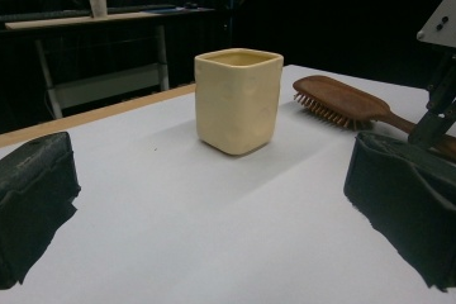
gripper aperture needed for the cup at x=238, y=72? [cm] approximately 9.8 centimetres
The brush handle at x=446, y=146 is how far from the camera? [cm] approximately 31.8 centimetres
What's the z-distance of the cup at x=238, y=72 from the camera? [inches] approximately 11.0 inches
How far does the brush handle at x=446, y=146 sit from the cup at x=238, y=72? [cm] approximately 26.3 centimetres
